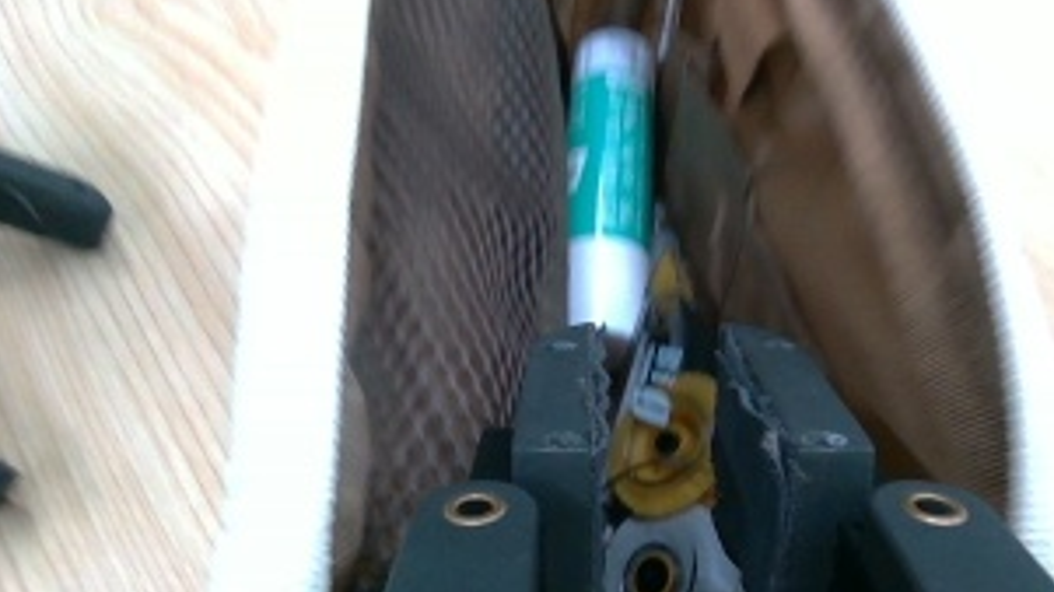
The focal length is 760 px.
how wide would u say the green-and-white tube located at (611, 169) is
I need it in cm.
2.0cm, roughly.
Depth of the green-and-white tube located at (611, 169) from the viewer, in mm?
Roughly 183mm.
